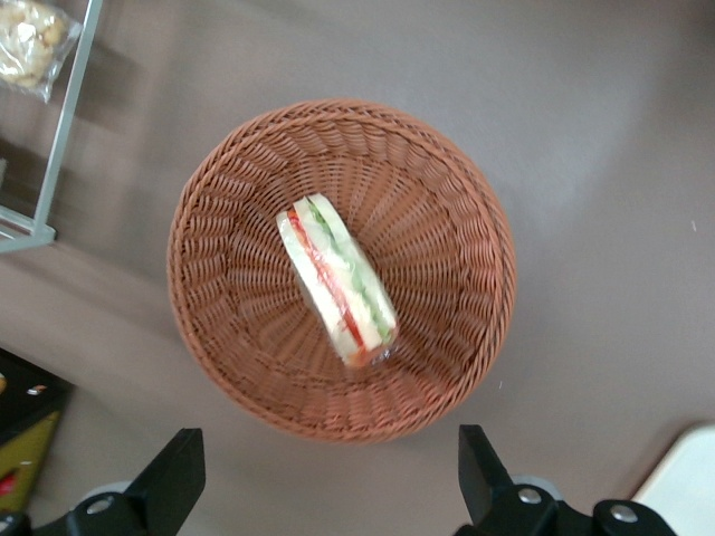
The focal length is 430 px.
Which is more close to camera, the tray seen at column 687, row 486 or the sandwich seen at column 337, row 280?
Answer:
sandwich
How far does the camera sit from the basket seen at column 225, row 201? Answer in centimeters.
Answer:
38.5
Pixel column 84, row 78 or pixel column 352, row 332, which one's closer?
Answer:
pixel column 352, row 332
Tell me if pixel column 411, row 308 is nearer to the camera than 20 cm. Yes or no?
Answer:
no
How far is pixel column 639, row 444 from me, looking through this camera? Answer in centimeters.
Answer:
42.4
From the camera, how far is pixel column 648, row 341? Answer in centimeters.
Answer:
40.3
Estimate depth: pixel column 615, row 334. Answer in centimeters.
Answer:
40.5
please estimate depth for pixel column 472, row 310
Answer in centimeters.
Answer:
38.3
